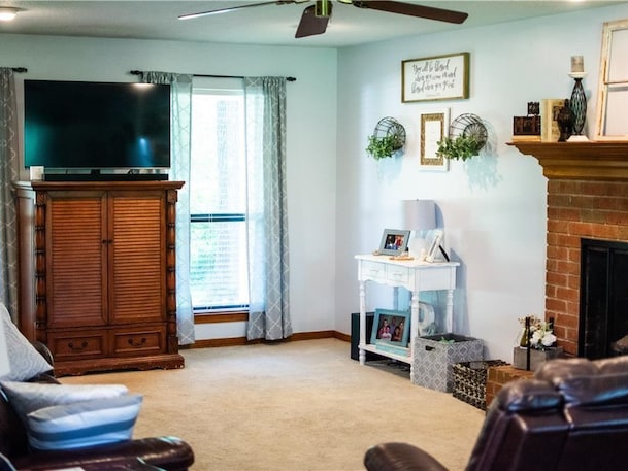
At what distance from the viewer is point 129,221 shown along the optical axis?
23.3ft

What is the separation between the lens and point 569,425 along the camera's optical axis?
2764 mm

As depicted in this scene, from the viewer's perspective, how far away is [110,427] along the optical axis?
137 inches

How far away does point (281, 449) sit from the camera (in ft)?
17.3

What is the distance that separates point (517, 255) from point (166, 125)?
277cm

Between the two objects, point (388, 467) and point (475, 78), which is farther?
point (475, 78)

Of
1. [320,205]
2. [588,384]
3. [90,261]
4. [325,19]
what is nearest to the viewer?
[588,384]

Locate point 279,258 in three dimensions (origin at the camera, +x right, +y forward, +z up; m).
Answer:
(-0.28, 8.18, -0.19)

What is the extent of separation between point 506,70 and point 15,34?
357 centimetres

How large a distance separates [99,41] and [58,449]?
4734 mm

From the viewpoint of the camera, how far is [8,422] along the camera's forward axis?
11.9 feet

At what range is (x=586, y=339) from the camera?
596cm

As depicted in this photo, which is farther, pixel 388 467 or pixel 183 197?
pixel 183 197

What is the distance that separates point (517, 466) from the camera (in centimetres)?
278

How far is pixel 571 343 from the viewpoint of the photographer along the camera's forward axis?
605 centimetres

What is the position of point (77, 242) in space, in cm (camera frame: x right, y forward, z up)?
(-166, 698, -5)

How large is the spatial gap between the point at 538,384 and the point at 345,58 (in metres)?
5.84

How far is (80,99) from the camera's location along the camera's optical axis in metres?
7.18

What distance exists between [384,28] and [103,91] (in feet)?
6.81

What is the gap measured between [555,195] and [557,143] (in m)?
0.48

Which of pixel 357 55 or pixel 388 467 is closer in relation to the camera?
pixel 388 467

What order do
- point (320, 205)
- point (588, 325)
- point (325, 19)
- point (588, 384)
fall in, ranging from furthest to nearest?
point (320, 205)
point (588, 325)
point (325, 19)
point (588, 384)

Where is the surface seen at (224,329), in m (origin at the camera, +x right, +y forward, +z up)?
(-0.73, 8.15, -0.77)
